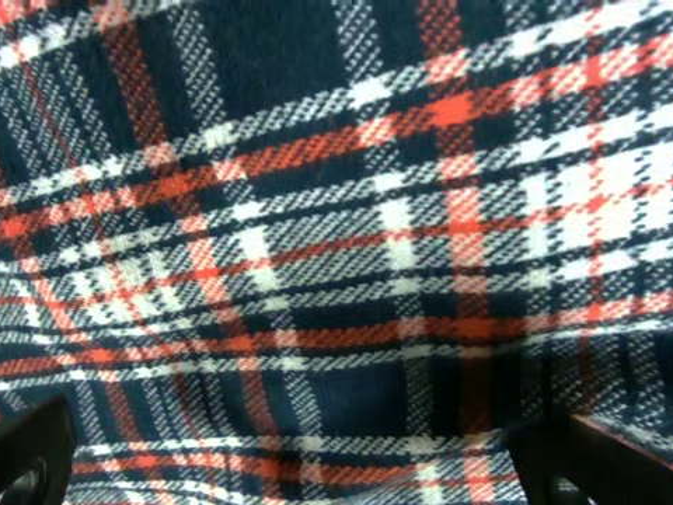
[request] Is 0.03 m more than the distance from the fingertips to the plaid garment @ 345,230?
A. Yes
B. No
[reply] B
